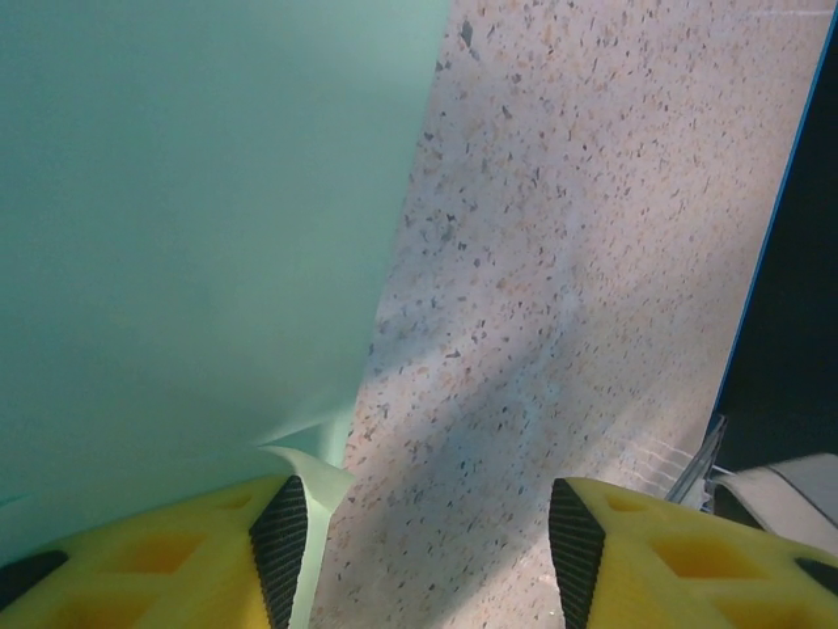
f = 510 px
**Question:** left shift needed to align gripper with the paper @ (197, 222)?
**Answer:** Yes.

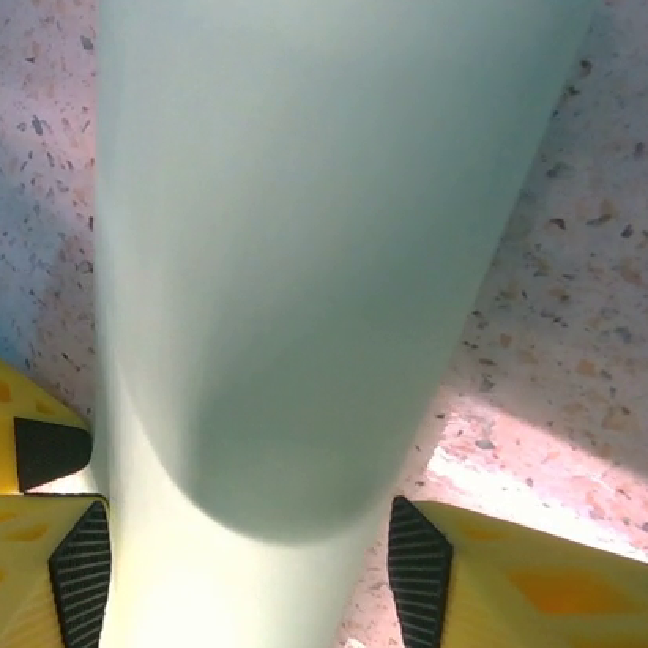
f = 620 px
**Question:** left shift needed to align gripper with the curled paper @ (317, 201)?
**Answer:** No.

